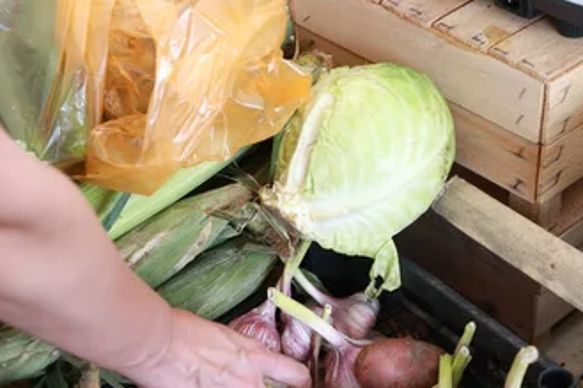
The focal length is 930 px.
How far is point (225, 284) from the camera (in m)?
1.200
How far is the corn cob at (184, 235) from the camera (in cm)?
115.9
